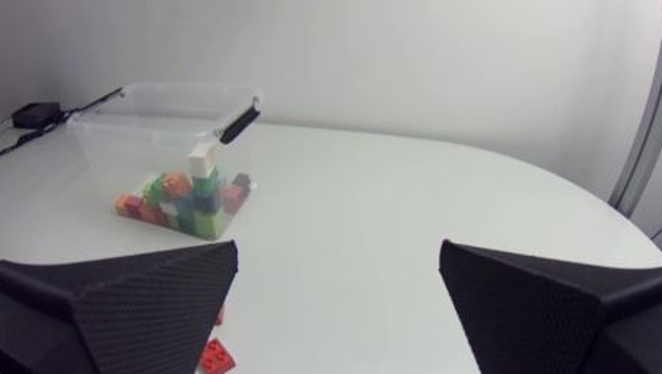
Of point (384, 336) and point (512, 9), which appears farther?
point (512, 9)

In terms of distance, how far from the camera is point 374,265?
0.43m

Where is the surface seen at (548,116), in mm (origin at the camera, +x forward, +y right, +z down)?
(679, 538, -167)

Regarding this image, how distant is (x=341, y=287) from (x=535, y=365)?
0.35 metres

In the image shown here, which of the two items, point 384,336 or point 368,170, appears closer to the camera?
point 384,336

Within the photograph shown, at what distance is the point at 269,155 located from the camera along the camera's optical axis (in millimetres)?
674

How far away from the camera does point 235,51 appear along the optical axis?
730mm

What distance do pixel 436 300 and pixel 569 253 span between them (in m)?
0.26

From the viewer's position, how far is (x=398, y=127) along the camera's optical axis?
0.77 m

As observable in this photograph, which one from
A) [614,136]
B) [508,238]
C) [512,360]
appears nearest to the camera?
[512,360]

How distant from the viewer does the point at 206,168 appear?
0.38 m

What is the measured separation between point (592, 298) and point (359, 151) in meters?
0.66

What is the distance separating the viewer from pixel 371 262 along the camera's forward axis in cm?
43.6

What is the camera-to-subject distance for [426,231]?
487mm

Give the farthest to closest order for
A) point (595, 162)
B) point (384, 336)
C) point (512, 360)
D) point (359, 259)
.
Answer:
point (595, 162), point (359, 259), point (384, 336), point (512, 360)

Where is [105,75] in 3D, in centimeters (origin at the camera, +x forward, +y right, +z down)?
(81.8, -70.8, -33.2)

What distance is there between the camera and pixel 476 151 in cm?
71.5

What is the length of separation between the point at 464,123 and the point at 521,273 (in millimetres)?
740

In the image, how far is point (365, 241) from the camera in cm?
47.0

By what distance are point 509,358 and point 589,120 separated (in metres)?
0.88

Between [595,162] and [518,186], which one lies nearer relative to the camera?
[518,186]

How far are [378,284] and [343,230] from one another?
0.11 metres

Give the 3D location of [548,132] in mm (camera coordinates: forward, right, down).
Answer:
(701, 551, -130)
